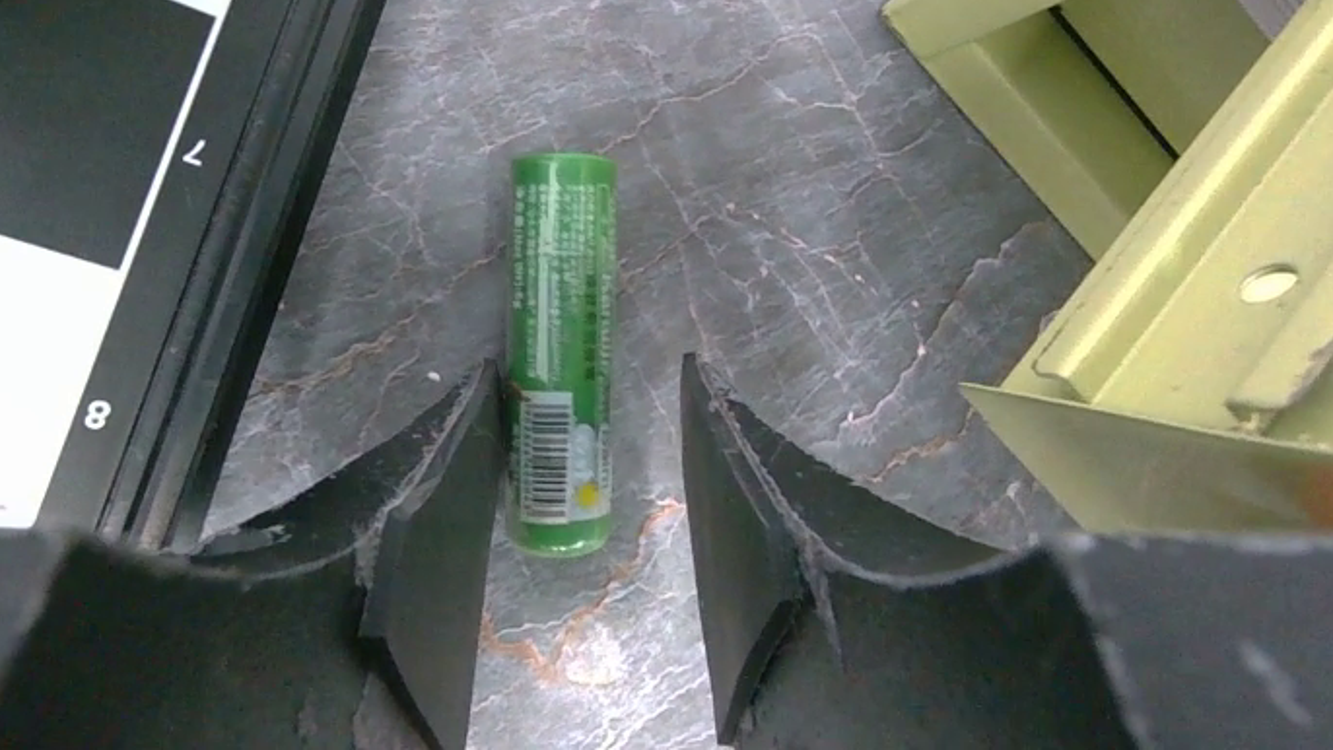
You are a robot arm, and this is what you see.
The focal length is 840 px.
Side to side, the width of the green lip balm tube is about 1.7 cm.
Physically, the green lip balm tube is about 6.6 cm in length.
The distance between the lens and the green lip balm tube is 13.8 cm.
